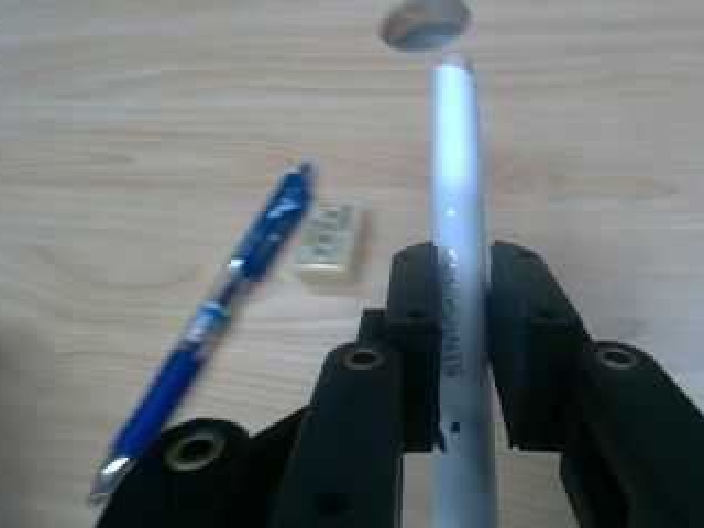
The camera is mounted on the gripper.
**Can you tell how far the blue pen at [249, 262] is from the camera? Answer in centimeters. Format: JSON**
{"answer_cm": 19.2}

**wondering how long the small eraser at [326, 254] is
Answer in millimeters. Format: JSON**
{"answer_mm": 33}

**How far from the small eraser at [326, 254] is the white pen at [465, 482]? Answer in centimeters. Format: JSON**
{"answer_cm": 11.3}

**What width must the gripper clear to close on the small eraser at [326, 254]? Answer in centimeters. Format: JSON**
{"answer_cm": 2.2}

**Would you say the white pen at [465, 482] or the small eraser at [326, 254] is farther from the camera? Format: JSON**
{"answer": "small eraser"}

